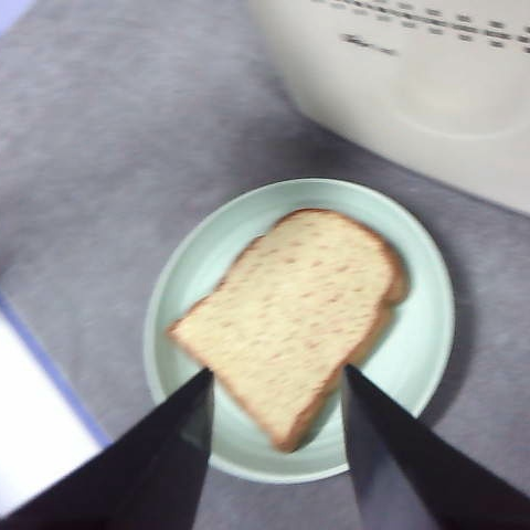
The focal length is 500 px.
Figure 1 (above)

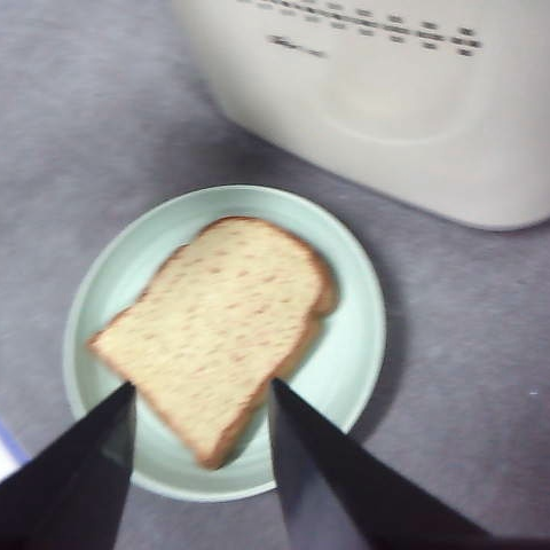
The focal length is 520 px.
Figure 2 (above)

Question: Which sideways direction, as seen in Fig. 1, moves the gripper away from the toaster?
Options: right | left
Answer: left

